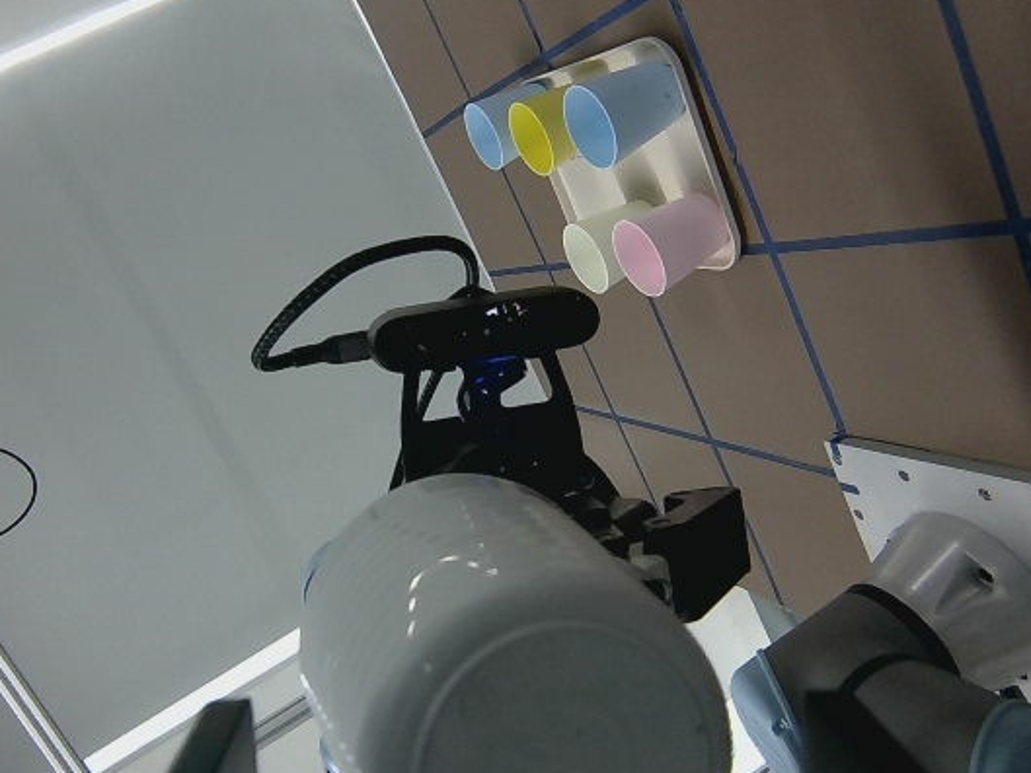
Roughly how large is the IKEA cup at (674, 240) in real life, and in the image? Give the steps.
True size ≈ 10.1 cm
Edges: (621, 267), (724, 216)
Size in pixels = √((724 - 621)² + (267 - 216)²) = 115 px
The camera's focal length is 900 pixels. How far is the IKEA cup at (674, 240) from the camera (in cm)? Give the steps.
Depth = focal length · true size / size in pixels = 900 · 10.1 / 115 = 79.0 cm
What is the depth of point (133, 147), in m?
1.567
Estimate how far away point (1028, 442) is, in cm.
63.6
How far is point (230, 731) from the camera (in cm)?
13.0
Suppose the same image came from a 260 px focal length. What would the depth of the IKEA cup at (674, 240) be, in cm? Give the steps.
Depth = focal length · true size / size in pixels = 260 · 10.1 / 115 = 22.8 cm
